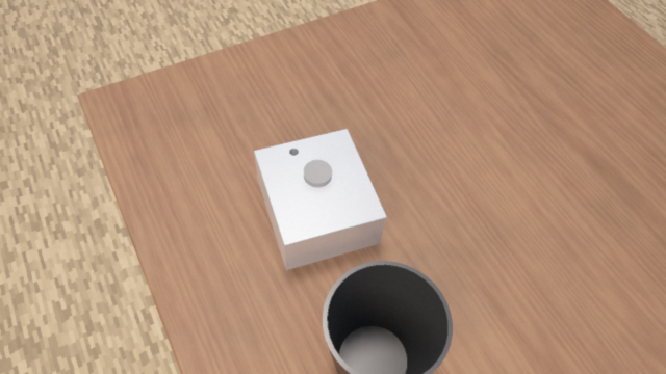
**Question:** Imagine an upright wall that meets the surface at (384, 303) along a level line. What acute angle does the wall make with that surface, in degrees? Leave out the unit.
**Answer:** 8

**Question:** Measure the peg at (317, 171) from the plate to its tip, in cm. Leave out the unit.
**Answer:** 0.7

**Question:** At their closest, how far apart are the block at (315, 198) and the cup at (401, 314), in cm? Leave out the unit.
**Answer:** 6.1

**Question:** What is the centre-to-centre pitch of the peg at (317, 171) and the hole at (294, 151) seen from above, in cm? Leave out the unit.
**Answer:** 3.4

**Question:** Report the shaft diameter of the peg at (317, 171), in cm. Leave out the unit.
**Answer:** 2.6

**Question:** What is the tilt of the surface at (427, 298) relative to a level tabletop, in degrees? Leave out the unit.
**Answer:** 82

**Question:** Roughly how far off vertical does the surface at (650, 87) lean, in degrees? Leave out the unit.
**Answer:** 90

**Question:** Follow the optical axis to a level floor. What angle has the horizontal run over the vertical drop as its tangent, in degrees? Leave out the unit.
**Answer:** 33

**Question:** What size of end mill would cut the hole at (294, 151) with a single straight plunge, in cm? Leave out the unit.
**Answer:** 0.9

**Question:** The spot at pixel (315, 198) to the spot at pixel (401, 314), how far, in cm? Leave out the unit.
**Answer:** 12.1

